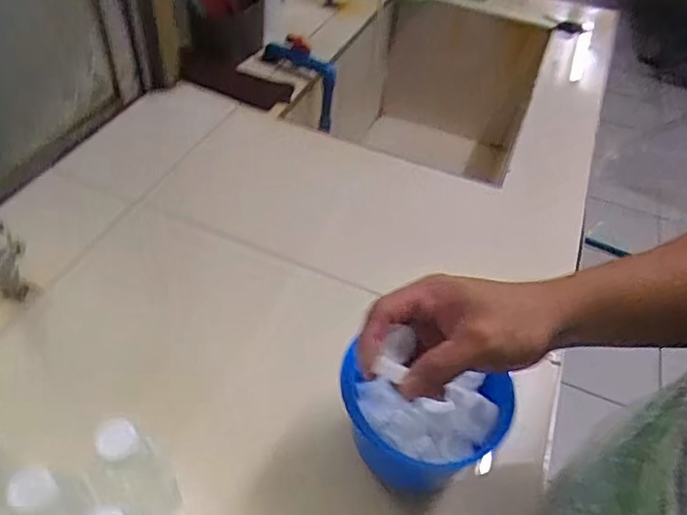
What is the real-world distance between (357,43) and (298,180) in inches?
16.35

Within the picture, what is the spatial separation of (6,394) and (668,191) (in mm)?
1939

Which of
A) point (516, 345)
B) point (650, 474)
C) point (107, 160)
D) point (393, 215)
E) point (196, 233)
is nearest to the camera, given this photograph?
point (650, 474)

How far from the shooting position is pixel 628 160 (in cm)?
190.9

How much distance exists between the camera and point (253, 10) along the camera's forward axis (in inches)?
38.83

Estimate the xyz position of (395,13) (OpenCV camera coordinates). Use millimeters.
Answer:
(117, -557, 1235)

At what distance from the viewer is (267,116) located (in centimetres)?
90.8

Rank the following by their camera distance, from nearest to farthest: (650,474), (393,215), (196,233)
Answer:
(650,474), (196,233), (393,215)

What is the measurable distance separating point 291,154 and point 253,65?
0.206 m

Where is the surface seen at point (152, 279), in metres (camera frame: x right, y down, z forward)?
(-0.235, 0.027, 0.646)

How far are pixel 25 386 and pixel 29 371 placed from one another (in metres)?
0.017

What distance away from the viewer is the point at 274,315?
685mm

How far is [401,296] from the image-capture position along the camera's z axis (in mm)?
384

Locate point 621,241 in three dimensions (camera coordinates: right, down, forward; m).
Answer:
(0.894, -0.052, 1.796)

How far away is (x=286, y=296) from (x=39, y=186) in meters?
0.401

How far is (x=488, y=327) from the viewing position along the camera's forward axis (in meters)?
0.359

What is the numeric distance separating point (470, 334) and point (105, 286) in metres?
0.450

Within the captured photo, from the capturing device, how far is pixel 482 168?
143.8 centimetres

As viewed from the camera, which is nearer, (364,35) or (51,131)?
(51,131)

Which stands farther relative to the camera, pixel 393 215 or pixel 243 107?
pixel 393 215

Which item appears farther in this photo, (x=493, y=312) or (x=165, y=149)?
(x=165, y=149)

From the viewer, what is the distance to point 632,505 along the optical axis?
29.8 cm

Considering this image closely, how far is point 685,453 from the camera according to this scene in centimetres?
28.4
